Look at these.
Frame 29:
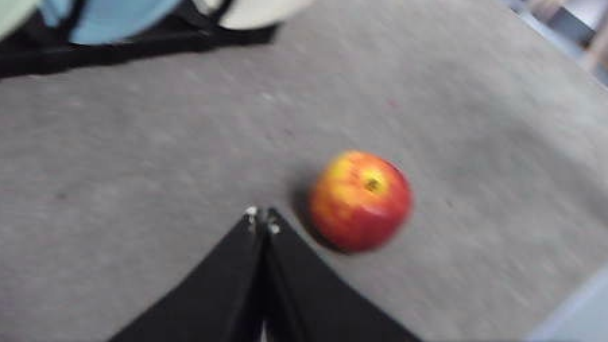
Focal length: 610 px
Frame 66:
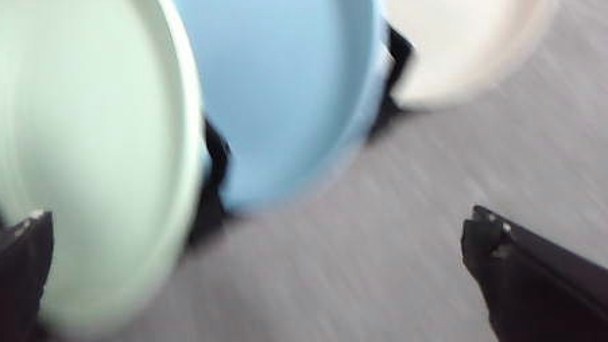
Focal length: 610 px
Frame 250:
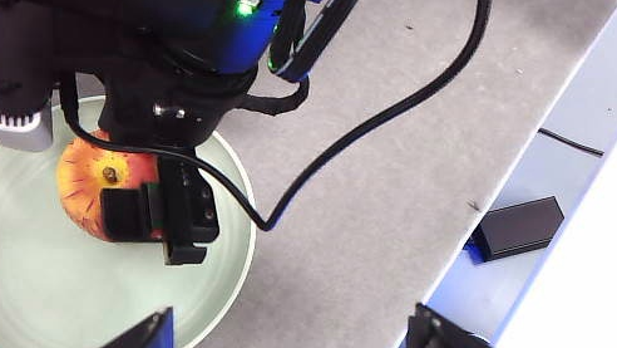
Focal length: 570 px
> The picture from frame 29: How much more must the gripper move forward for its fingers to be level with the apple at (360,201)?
The forward offset of the apple at (360,201) from the gripper's fingertips along the tool axis is 278 mm.
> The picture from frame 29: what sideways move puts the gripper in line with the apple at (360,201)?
Seen from the wrist camera, the apple at (360,201) is offset from the fingertips by 72 mm to the right.
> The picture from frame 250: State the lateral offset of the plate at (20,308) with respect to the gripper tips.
The arm's lateral step to align the jaws with the plate at (20,308) is 183 mm to the left.
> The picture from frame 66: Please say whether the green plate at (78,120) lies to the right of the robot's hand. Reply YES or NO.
NO
